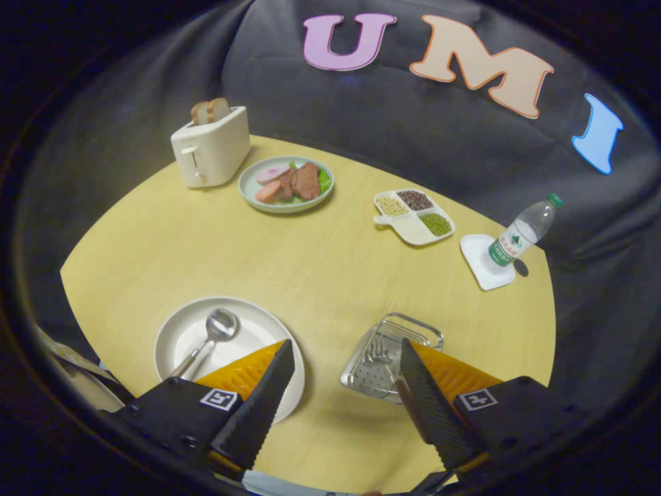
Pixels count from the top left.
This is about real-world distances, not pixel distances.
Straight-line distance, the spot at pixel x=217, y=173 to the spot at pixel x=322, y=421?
54.8 cm.
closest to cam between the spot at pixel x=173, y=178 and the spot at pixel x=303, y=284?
The spot at pixel x=303, y=284.
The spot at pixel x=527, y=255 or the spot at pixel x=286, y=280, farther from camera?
The spot at pixel x=527, y=255.
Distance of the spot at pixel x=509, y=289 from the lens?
34.3 cm.
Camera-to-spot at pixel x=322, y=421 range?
20.0 cm.
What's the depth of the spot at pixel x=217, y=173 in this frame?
43.4 cm.
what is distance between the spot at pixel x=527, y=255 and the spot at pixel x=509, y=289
15.8 cm.
